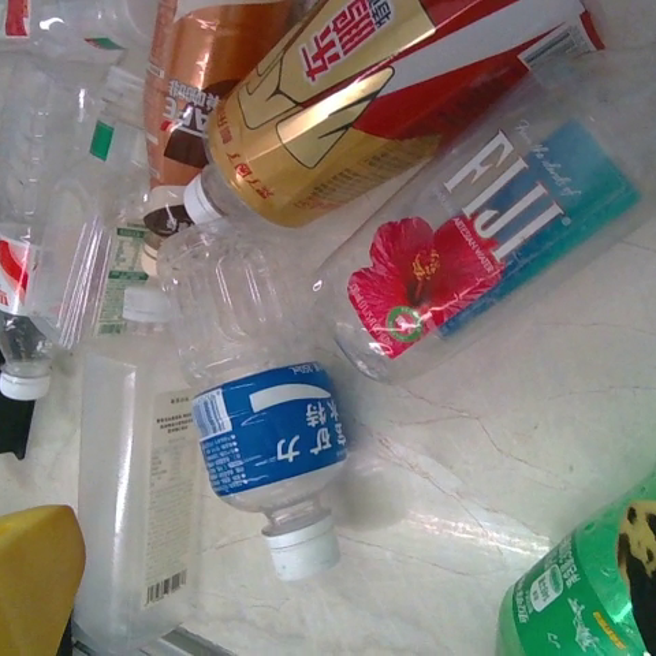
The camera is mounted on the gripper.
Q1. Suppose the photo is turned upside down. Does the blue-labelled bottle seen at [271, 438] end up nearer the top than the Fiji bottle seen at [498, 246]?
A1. Yes.

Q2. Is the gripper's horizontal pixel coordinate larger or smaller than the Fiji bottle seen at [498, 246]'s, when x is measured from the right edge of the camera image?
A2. Larger.

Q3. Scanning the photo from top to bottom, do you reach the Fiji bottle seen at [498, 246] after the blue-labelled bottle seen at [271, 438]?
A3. No.

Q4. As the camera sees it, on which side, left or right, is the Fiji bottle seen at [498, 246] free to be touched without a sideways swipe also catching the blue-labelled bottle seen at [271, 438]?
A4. Right.

